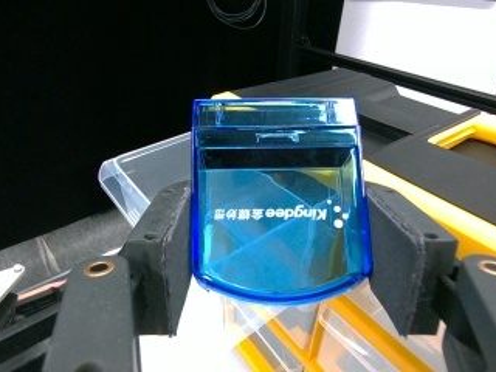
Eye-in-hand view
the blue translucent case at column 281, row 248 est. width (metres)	0.049
